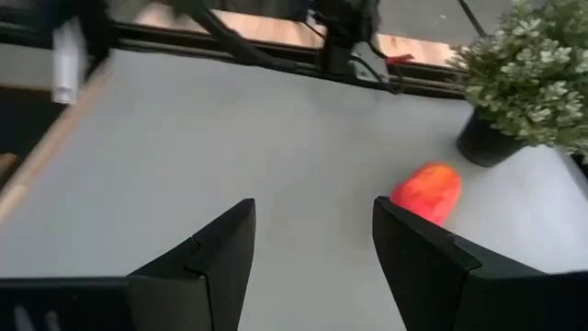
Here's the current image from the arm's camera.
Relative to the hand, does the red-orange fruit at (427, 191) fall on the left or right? Going by the photo, right.
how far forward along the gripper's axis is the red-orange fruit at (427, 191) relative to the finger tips Looks like 7.3in.
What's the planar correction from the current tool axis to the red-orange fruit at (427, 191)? Move 5.1in right and 3.2in down.
